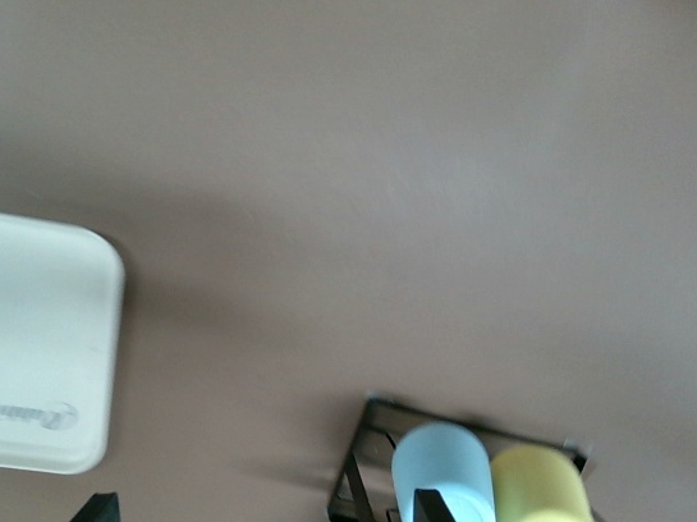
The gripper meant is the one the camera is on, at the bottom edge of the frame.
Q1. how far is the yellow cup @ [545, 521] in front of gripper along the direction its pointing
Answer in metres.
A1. About 0.153m.

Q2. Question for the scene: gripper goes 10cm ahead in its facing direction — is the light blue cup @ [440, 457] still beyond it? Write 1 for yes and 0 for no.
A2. 1

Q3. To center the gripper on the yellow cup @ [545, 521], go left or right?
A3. Pretty sure it's right.

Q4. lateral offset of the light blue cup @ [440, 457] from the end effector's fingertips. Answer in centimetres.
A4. Maybe 11.2cm right.

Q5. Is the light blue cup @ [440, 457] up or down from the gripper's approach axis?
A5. Move down.

